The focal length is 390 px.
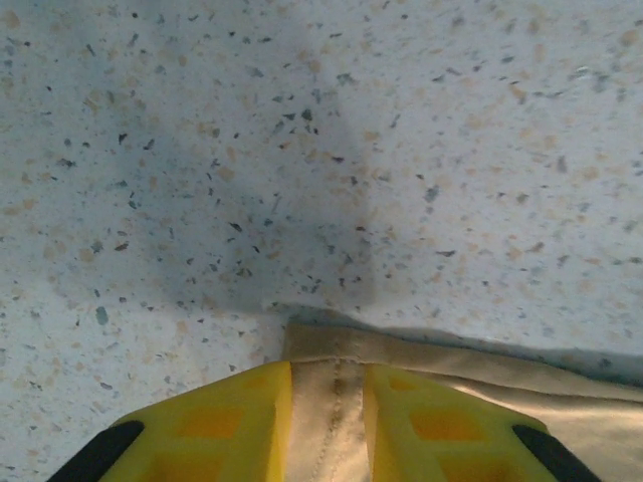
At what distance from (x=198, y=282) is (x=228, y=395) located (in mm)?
41

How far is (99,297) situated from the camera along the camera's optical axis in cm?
10.7

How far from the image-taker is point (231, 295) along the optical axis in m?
0.107

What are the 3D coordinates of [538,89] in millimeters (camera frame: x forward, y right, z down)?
(94, 52, -36)

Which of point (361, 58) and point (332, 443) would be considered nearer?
point (361, 58)

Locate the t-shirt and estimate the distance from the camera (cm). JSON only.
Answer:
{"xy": [327, 423], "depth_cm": 11.1}

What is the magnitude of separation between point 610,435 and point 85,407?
15.6cm

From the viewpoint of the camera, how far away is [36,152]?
0.097m

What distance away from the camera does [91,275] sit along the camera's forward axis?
0.346ft

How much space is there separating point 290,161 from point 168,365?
0.068 meters

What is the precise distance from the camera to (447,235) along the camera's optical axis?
0.336 ft

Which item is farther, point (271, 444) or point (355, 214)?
point (355, 214)

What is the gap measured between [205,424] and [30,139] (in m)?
0.082

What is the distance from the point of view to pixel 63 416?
0.381 ft

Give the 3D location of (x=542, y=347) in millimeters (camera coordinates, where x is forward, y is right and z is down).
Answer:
(110, 63, 31)

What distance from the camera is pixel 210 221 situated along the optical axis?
0.102m

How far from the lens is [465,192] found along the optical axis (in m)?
0.100
